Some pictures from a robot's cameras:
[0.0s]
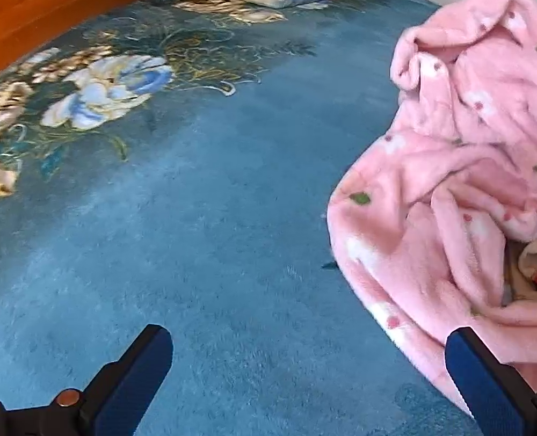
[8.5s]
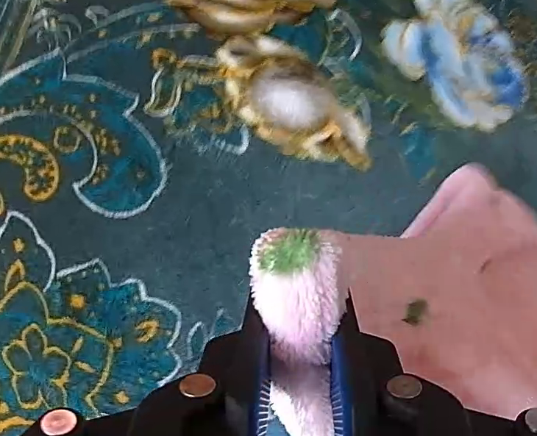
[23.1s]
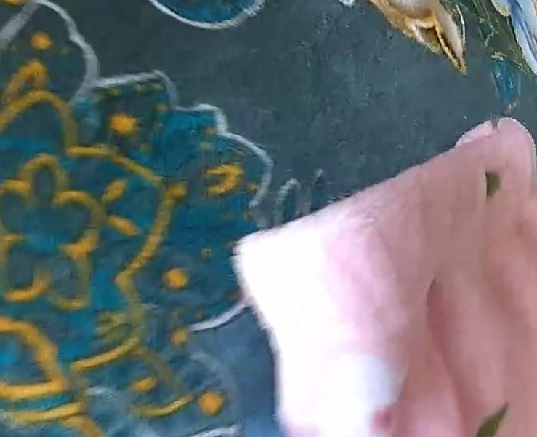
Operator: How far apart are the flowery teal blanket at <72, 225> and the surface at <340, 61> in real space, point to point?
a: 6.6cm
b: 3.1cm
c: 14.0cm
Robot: c
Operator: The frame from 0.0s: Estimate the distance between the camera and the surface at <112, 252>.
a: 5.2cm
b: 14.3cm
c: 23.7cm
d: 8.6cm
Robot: c
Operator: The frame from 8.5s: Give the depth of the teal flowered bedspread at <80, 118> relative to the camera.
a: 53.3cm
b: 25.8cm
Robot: b
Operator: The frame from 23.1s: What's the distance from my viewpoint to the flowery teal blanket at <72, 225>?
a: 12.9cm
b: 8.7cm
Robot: a
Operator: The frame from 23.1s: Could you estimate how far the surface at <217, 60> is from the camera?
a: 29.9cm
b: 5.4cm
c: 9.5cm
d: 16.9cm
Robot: d
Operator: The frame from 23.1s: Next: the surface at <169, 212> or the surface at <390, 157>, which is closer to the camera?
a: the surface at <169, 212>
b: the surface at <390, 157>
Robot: a
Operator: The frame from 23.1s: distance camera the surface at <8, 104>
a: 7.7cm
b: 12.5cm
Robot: b
